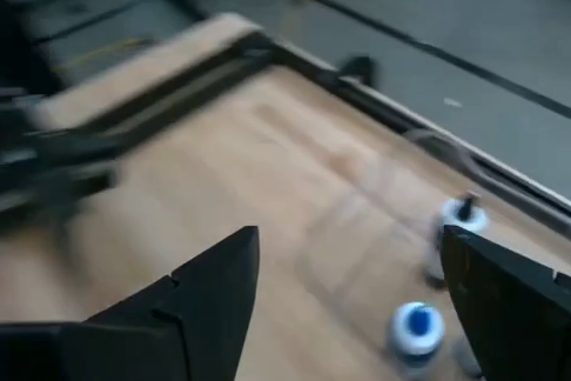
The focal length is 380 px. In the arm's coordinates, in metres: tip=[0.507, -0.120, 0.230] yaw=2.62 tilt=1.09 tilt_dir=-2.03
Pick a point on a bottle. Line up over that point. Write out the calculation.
Bottle: at (418, 326)
Where the gripper would land: below the picture
Error right in the picture: about 0.038 m
Error up in the picture: about 0.039 m
Picture right, in the arm's axes = (cos(yaw), sin(yaw)) = (cos(2.62), sin(2.62)) = (-0.867, 0.498)
Picture up, in the arm's axes = (-sin(yaw), cos(yaw)) = (-0.498, -0.867)
Move = error right * picture right + error up * picture up = 0.038 * (-0.867, 0.498) + 0.039 * (-0.498, -0.867) = (-0.052, -0.015) m
New position = tip + move = (0.507, -0.120) + (-0.052, -0.015) = (0.455, -0.135) m
Length of the move = sqrt((-0.052)^2 + (-0.015)^2) = 0.054 m
Lined up before moving (within 0.02 m)? 0.054 >= 0.02, so no
